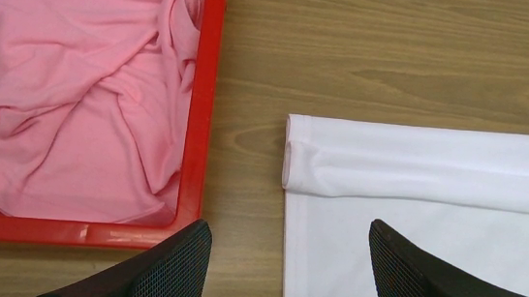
Considering only the image's vertical axis, to reach the cloth located at column 95, row 22, which way does the red plastic bin located at column 7, row 229 need to move?
up
Answer left or right: which side of the red plastic bin located at column 7, row 229 is the hand on in the photo?
right
Are the fingers to the left of the cloth located at column 95, row 22? (yes/no)
No
If the robot picked up the red plastic bin located at column 7, row 229 and carried it to the cloth located at column 95, row 22, would that object end up farther from the camera or closer to it than where it started?
farther
